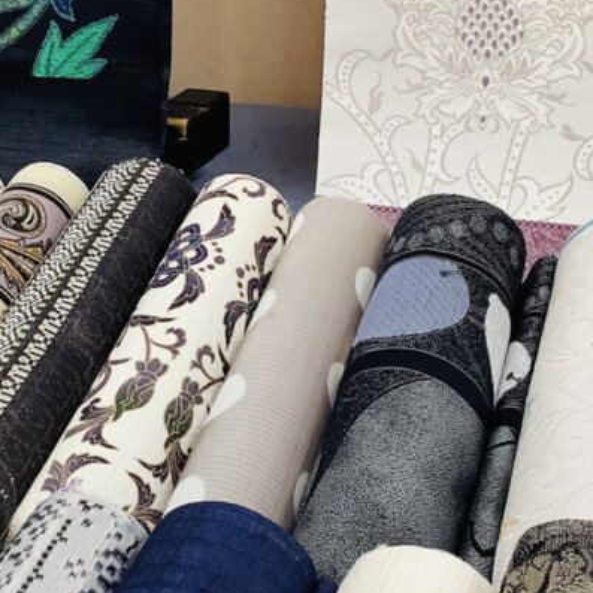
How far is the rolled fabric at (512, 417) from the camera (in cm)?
64.9
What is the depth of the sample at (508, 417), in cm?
64.9
